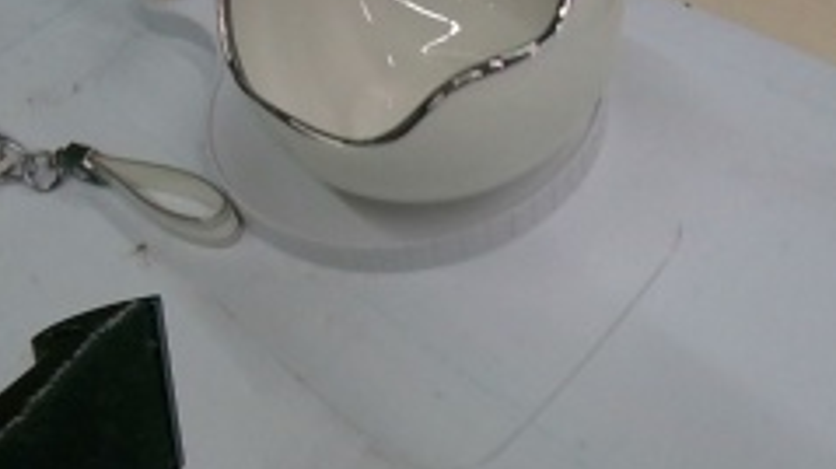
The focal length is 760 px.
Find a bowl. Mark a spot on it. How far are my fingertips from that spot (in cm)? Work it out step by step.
Where the fingertips would meet: at (514, 337), depth ≈ 11.2 cm
Bowl: at (421, 22), depth ≈ 30.6 cm
Forward = object depth - fingertip depth = 30.6 - 11.2 = 19.4 cm
Right of the fingertips ≈ -2.2 cm
Down from the fingertips ≈ -11.5 cm
Distance = √(forward² + right² + down²) = √(19.4² + (-2.2)² + (-11.5)²) = 22.7 cm
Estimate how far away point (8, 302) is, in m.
0.295
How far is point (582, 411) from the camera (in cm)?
24.4
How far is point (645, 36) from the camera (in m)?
0.337
